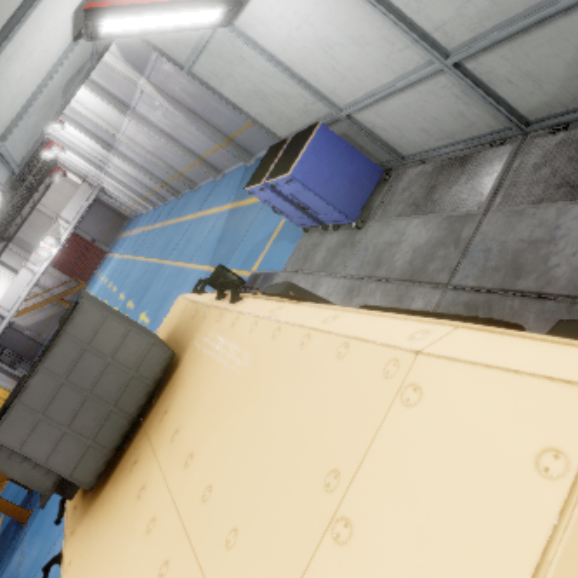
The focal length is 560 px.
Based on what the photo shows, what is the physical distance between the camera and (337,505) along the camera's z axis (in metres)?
1.22

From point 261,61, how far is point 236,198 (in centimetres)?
920

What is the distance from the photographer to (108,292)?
30.8m

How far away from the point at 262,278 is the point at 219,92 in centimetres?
319

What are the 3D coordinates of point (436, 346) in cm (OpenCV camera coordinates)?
(31, 11, 126)

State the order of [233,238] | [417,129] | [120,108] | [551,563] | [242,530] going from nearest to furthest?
[551,563] → [242,530] → [417,129] → [233,238] → [120,108]

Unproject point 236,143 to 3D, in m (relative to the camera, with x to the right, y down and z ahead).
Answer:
(-1.61, -4.43, 16.24)

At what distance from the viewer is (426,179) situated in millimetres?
6412

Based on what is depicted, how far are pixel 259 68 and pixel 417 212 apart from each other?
2690 mm

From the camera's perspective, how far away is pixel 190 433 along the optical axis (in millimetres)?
2115

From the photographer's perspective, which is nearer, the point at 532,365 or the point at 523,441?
the point at 523,441

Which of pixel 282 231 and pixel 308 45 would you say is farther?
pixel 282 231

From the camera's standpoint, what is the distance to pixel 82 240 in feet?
171

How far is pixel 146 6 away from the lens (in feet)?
16.5

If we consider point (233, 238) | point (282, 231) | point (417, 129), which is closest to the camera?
point (417, 129)

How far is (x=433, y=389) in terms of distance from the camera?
47.1 inches

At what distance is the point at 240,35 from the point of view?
20.1ft

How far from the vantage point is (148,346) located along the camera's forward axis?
263 cm

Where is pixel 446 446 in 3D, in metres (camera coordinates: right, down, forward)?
(0.29, 0.29, 1.12)

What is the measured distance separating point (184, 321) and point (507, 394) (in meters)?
2.23

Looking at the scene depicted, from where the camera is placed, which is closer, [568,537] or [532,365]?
[568,537]

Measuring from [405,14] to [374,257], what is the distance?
8.83 ft

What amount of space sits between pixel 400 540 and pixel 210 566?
0.62 m
